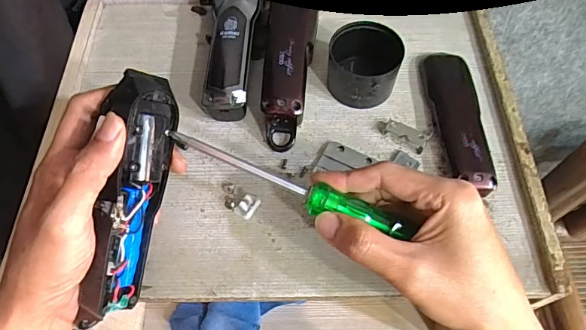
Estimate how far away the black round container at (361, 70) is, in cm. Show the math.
Opposite edges: (365, 20), (365, 109)
True size: about 7.6 cm
Apparent size = 109 - 20 = 89 px
Focal length: about 430 px
Depth = focal length * true size / apparent size = 430 * 7.6 / 89 = 36.7 cm
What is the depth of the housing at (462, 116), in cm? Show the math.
Opposite edges: (437, 53), (485, 197)
True size: about 12.7 cm
Apparent size = sqrt((485 - 437)^2 + (197 - 53)^2) = 152 px
Depth = focal length * true size / apparent size = 430 * 12.7 / 152 = 35.9 cm
